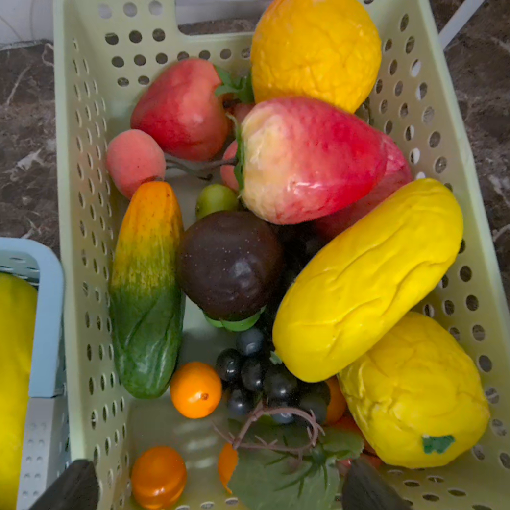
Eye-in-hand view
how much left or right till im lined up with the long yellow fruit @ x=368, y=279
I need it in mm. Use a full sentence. Compared with the fingertips, the long yellow fruit @ x=368, y=279 sits off to the side by 70 millimetres right.
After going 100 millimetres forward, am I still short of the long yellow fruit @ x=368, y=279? no
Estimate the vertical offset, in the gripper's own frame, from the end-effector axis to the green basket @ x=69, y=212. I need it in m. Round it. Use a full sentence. The up/down move of the end effector in its own frame that lines it up with the green basket @ x=69, y=212 is 0.05 metres up.
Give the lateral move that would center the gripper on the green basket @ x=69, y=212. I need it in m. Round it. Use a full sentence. The horizontal offset in the image from the tool tip to the green basket @ x=69, y=212 is 0.07 metres left.
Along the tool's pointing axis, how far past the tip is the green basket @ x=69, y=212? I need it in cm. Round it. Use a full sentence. The forward offset of the green basket @ x=69, y=212 from the gripper's fingertips along the approach axis is 9 centimetres.
